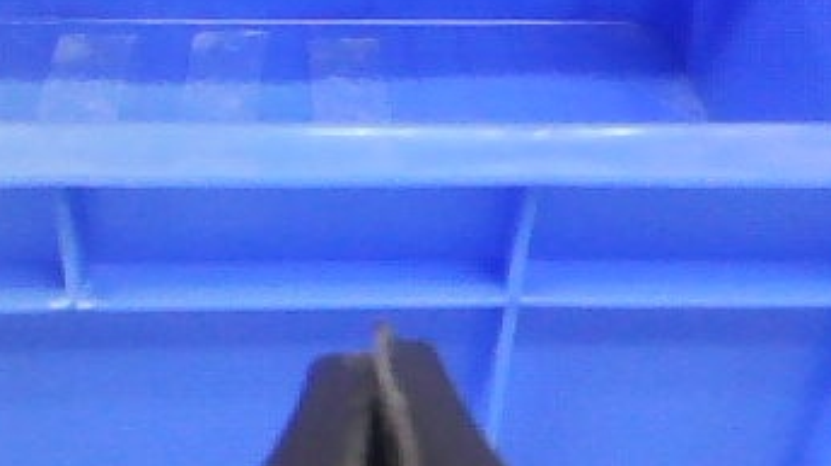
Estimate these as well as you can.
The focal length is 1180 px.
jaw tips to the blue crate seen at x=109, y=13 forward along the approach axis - 37.2 centimeters
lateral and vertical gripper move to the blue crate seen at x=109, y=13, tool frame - left: 10.2 centimeters, then down: 6.1 centimeters
